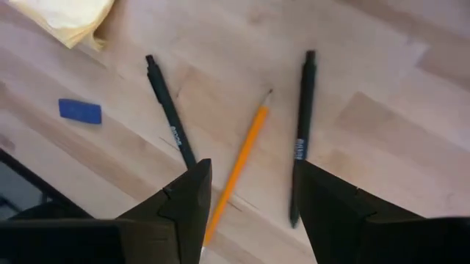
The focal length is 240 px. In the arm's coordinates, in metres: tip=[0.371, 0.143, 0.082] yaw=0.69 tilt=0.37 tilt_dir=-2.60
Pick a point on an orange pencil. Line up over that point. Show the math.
Orange pencil: pixel (263, 109)
Going straight down, the gripper lands at: (287, 122)
Error right in the image ~ -0.020 m
Error up in the image ~ 0.009 m
Image right, in the arm's axes = (cos(yaw), sin(yaw)) = (cos(0.69), sin(0.69)) = (0.771, 0.637)
Image up, in the arm's axes = (-sin(yaw), cos(yaw)) = (-0.637, 0.771)
Move = error right * image right + error up * image up = -0.020 * (0.771, 0.637) + 0.009 * (-0.637, 0.771) = (-0.021, -0.006) m
New position = tip + move = (0.371, 0.143) + (-0.021, -0.006) = (0.350, 0.137) m
Distance to move = sqrt((-0.021)**2 + (-0.006)**2) = 0.022 m
Lined up to begin with (within 0.02 m)? 0.022 >= 0.02, so no
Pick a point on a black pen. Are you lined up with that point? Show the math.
Black pen: pixel (156, 76)
Going straight down, the gripper lands at: (287, 122)
Error right in the image ~ -0.113 m
Error up in the image ~ 0.032 m
Image right, in the arm's axes = (cos(yaw), sin(yaw)) = (cos(0.69), sin(0.69)) = (0.771, 0.637)
Image up, in the arm's axes = (-sin(yaw), cos(yaw)) = (-0.637, 0.771)
Move = error right * image right + error up * image up = -0.113 * (0.771, 0.637) + 0.032 * (-0.637, 0.771) = (-0.108, -0.047) m
New position = tip + move = (0.371, 0.143) + (-0.108, -0.047) = (0.263, 0.096) m
Distance to move = sqrt((-0.108)**2 + (-0.047)**2) = 0.118 m
Lined up (within 0.02 m)? 0.118 >= 0.02, so no
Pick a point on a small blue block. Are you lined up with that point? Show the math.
Small blue block: pixel (81, 111)
Going straight down, the gripper lands at: (287, 122)
Error right in the image ~ -0.215 m
Error up in the image ~ -0.006 m (measured in the arm's xy plane; from this camera angle, the point appears above the landing spot)
Image right, in the arm's axes = (cos(yaw), sin(yaw)) = (cos(0.69), sin(0.69)) = (0.771, 0.637)
Image up, in the arm's axes = (-sin(yaw), cos(yaw)) = (-0.637, 0.771)
Move = error right * image right + error up * image up = -0.215 * (0.771, 0.637) + (-0.006) * (-0.637, 0.771) = (-0.162, -0.142) m
New position = tip + move = (0.371, 0.143) + (-0.162, -0.142) = (0.209, 0.001) m
Distance to move = sqrt((-0.162)**2 + (-0.142)**2) = 0.215 m
Lined up (within 0.02 m)? 0.215 >= 0.02, so no
